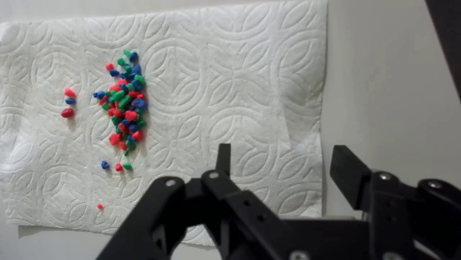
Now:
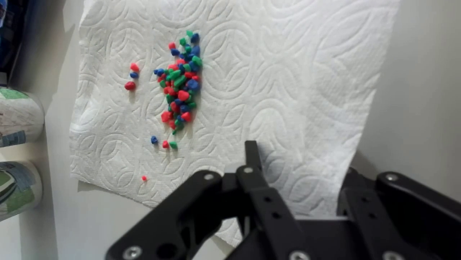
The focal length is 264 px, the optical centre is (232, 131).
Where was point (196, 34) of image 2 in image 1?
[135, 53]
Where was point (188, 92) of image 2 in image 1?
[136, 111]
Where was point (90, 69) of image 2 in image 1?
[13, 100]
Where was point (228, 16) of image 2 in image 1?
[165, 33]
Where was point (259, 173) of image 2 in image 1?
[227, 178]
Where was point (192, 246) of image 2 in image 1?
on the gripper
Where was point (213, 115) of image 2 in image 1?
[166, 130]
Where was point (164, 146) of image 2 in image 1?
[117, 169]
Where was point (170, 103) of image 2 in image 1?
[118, 125]
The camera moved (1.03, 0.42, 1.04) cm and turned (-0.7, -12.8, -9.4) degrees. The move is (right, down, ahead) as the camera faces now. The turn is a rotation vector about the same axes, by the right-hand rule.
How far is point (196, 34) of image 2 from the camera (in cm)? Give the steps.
Match in image 1: (135, 53)
Lens distortion: small
With the camera's turn undone = (135, 53) rotated by (0.7, 12.8, 9.4) degrees = (211, 44)
Parallax in x = 211 - 196 = 15 px
Pixels from centre = 211 - 232 = -21 px
Depth = (focal length * move right - pixels from centre * move ahead) / parallax = (264 * 1.03 - (-21) * 1.04) / 15 = (271.92 - (-21.84)) / 15 = 293.76 / 15 = 19.6 cm
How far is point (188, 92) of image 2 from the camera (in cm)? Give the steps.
Match in image 1: (136, 111)
Lens distortion: small
With the camera's turn undone = (136, 111) rotated by (0.7, 12.8, 9.4) degrees = (203, 99)
Parallax in x = 203 - 188 = 15 px
Pixels from centre = 203 - 232 = -29 px
Depth = (focal length * move right - pixels from centre * move ahead) / parallax = (264 * 1.03 - (-29) * 1.04) / 15 = (271.92 - (-30.16)) / 15 = 302.08 / 15 = 20.1 cm
